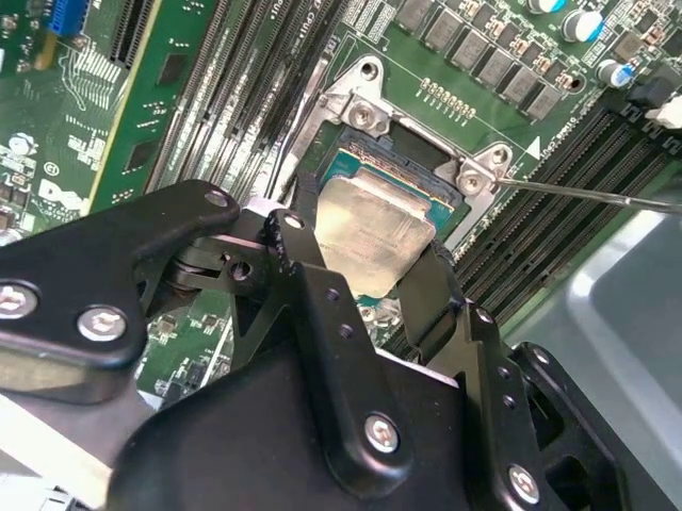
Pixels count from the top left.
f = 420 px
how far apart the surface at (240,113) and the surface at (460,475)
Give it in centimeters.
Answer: 12.3 centimeters
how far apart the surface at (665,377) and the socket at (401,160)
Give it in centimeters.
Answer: 11.1 centimeters
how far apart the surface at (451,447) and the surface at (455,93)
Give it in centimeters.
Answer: 11.1 centimeters
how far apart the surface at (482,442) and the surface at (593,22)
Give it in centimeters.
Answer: 12.2 centimeters
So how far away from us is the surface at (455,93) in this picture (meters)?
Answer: 0.140 meters
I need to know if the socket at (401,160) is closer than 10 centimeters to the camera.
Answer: No
